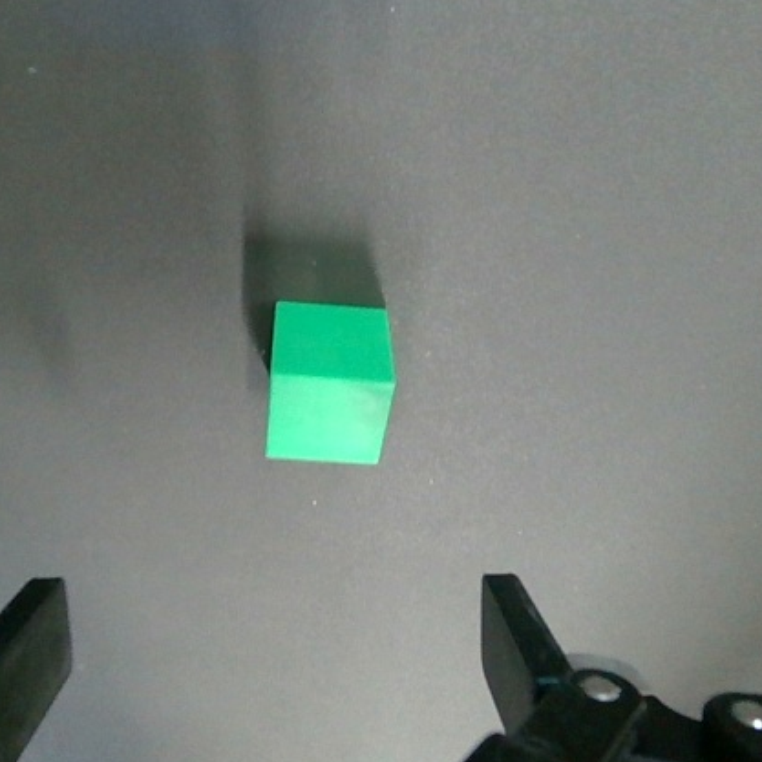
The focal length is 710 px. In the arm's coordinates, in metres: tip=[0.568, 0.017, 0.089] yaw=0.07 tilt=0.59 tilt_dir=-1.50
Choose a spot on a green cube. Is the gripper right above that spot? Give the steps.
Green cube: at (335, 379)
Where the gripper would land: (284, 437)
Error right in the image: about 0.015 m
Error up in the image: about 0.022 m
Image right, in the arm's axes = (cos(yaw), sin(yaw)) = (cos(0.07), sin(0.07)) = (0.998, 0.070)
Image up, in the arm's axes = (-sin(yaw), cos(yaw)) = (-0.070, 0.998)
Move = error right * image right + error up * image up = 0.015 * (0.998, 0.070) + 0.022 * (-0.070, 0.998) = (0.013, 0.023) m
Goal = tip + move = (0.568, 0.017) + (0.013, 0.023) = (0.581, 0.040) m
Distance to move = sqrt(0.013^2 + 0.023^2) = 0.026 m
Lined up (within 0.02 m)? 0.026 >= 0.02, so no
